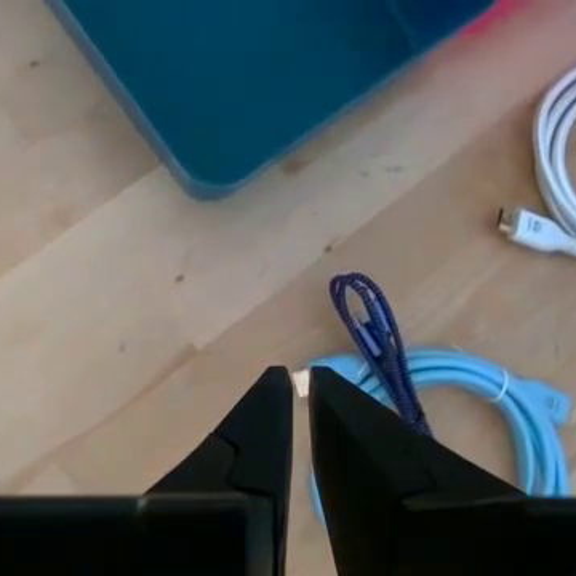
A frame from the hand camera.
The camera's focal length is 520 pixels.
[INFO] distance, fingertips to the light-blue coil near <501, 420>: 24.3 cm
